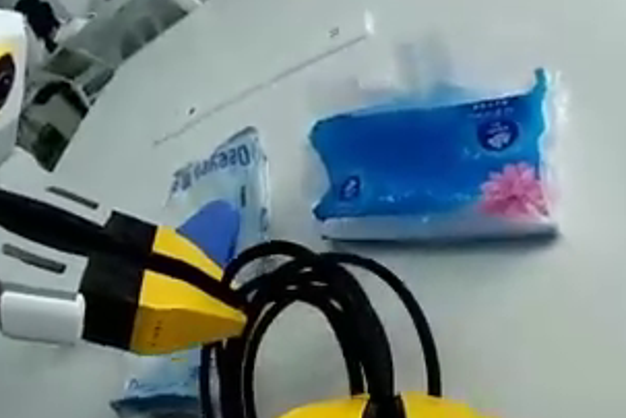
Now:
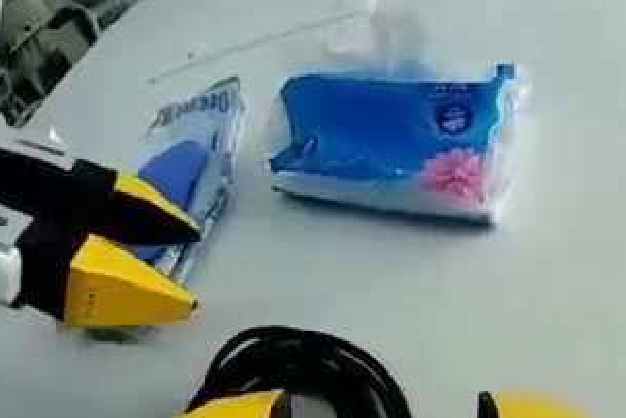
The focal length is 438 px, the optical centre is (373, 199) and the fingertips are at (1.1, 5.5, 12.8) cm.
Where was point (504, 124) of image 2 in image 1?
[551, 132]
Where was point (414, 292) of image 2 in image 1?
[493, 321]
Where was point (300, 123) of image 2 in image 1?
[336, 165]
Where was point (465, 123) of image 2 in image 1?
[510, 137]
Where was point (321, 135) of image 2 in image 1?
[362, 175]
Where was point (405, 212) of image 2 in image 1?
[468, 239]
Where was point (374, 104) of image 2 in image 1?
[415, 133]
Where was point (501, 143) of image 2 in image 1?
[550, 153]
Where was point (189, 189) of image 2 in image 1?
[229, 251]
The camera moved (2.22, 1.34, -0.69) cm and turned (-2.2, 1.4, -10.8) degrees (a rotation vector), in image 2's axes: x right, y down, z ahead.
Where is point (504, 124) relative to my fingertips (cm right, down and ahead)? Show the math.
In image 1: (551, 132)
Lens distortion: too large to triangulate
Estimated depth ≈ 22.0 cm
Right of the camera ≈ 6.9 cm
Down from the camera ≈ -4.0 cm
Offset = (right, down, depth) - fingertips = (6.9, -4.0, 22.0) - (1.1, 5.5, 12.8) = (5.8, -9.5, 9.2) cm
Would closing now pinch that exact spot? no
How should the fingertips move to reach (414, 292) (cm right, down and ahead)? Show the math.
In image 1: (493, 321)
Lens distortion: too large to triangulate
Estimated depth ≈ 21.2 cm
Right of the camera = (x - centre x) · depth / focal length = (414 - 373) · 21.2 / 438 = 2.0 cm
Down from the camera = (y - centre y) · depth / focal length = (292 - 199) · 21.2 / 438 = 4.5 cm
Offset = (right, down, depth) - fingertips = (2.0, 4.5, 21.2) - (1.1, 5.5, 12.8) = (0.9, -1.0, 8.4) cm
Would closing now pinch that exact spot? no
